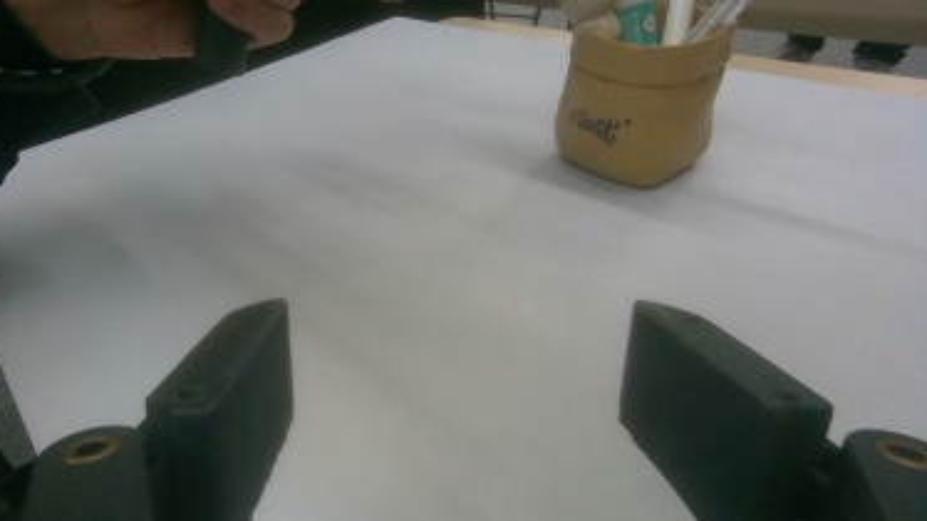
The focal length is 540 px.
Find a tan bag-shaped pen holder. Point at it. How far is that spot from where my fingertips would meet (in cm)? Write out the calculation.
Where the fingertips would meet: at (450, 339), depth ≈ 11.2 cm
Tan bag-shaped pen holder: at (638, 105), depth ≈ 27.1 cm
Ahead = object depth − fingertip depth = 27.1 − 11.2 = 15.9 cm
Right of the fingertips ≈ 10.8 cm
Down from the fingertips ≈ -10.7 cm
Total distance = √(ahead² + right² + down²) = √(15.9² + 10.8² + (-10.7)²) = 22.0 cm
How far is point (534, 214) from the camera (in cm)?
29.4
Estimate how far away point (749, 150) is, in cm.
32.1
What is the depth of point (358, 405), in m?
0.210
